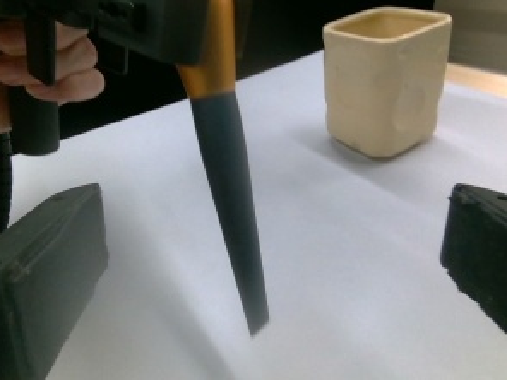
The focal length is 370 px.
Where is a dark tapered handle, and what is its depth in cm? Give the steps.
Position in the image: (33, 112)
Opposite edges: (33, 99), (36, 155)
Size in pixels = sqrt((36 - 33)^2 + (155 - 99)^2) = 56 px
Actual size ≈ 3.2 cm
Depth = focal length * actual size / size in pixels = 370 * 3.2 / 56 = 21.1 cm
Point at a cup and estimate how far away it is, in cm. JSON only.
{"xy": [386, 41], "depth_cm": 27.0}
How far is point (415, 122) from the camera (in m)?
0.32
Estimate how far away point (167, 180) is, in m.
0.36
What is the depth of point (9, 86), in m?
0.20
